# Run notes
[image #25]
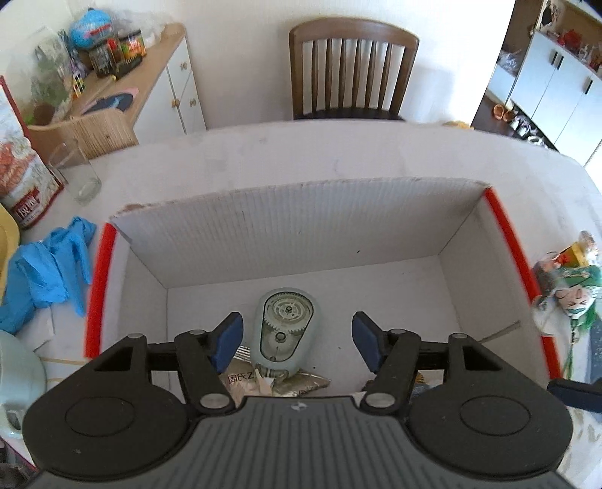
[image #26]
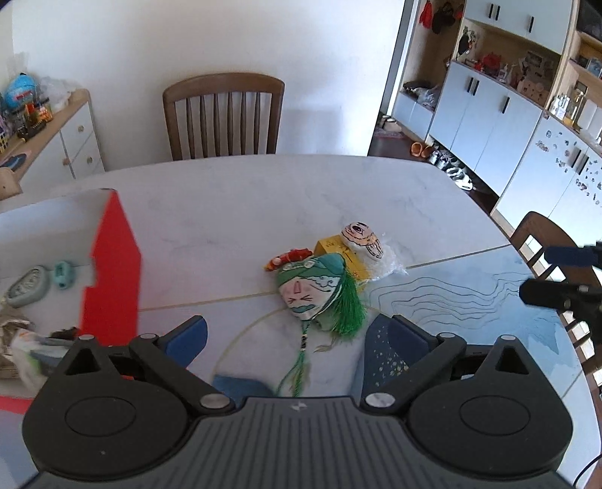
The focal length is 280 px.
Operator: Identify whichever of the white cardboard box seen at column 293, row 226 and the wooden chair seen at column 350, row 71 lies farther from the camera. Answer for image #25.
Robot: wooden chair
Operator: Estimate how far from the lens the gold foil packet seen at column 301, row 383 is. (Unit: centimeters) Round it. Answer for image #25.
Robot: 18
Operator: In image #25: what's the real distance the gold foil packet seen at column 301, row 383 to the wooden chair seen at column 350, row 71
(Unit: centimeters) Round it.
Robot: 102
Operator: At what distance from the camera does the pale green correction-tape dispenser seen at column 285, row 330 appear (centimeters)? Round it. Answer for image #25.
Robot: 20
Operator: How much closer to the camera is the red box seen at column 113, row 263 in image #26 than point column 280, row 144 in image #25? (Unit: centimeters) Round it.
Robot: 13
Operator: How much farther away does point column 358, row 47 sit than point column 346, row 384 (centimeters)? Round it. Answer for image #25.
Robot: 56
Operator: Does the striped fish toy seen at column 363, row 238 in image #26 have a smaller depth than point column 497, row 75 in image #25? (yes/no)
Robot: Yes
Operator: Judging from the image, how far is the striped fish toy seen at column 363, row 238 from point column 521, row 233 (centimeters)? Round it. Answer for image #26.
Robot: 57
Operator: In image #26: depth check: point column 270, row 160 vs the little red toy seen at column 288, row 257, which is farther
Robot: point column 270, row 160
